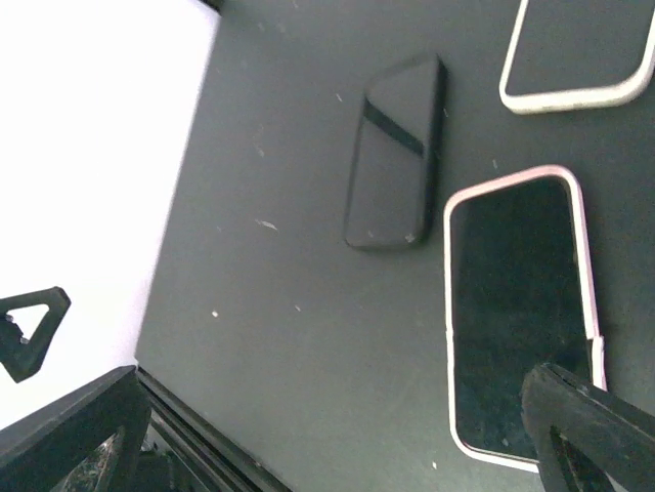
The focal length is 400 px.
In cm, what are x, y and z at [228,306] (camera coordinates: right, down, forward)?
(-10.9, 6.9, 46.2)

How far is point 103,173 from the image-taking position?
681mm

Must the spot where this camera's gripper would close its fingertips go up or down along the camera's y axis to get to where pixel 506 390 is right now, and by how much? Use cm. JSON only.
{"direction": "down", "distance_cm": 4.1}

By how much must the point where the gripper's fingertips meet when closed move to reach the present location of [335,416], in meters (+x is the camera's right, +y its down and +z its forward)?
(0.006, 0.095, 0.208)

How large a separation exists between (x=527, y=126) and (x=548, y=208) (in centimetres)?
6.0

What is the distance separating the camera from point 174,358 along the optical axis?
0.54 meters

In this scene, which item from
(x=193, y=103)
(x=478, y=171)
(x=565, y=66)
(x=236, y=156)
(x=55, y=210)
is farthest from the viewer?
(x=193, y=103)

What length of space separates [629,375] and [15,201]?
753 millimetres

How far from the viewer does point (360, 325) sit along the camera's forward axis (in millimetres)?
305

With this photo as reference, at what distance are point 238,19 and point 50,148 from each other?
369mm

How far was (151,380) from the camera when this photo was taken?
0.58 metres

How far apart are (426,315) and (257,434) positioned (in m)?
0.21

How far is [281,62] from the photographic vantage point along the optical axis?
1.661 feet

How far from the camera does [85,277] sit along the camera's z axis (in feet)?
2.20

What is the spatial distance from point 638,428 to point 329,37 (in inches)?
18.01

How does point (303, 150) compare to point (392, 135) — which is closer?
point (392, 135)

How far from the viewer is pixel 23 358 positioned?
0.944 ft

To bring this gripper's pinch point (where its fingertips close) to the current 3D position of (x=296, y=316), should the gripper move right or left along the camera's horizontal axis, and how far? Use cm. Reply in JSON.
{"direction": "left", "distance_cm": 2.7}

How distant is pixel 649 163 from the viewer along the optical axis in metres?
0.19

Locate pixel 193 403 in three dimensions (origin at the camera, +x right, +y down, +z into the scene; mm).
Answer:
(-153, 184, 471)

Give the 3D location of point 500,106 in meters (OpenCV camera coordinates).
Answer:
(0.116, -0.092, 0.259)

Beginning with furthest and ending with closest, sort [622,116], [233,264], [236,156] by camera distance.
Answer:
[236,156]
[233,264]
[622,116]

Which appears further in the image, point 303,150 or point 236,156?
point 236,156

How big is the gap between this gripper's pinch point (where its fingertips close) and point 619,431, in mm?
55

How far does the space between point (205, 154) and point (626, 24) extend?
1.785ft

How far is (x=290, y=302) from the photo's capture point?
377 mm
